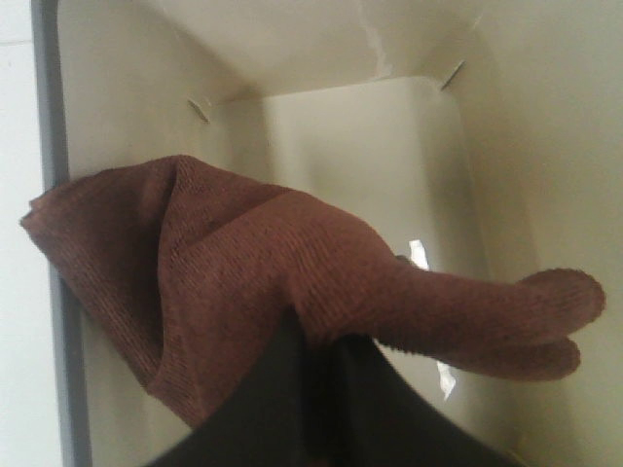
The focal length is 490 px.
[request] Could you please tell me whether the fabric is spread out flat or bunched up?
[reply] The fabric is bunched up, with loose folds.
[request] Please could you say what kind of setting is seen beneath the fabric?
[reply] Beneath it is the inside of a pale beige, box-like container.
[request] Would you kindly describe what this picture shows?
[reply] A reddish-brown cloth is bunched up at the dark gripper, above the inside of a pale beige bin.
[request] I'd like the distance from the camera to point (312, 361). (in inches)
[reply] around 4.0 in
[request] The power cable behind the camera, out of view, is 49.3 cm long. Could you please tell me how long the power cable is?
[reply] 49.3 cm
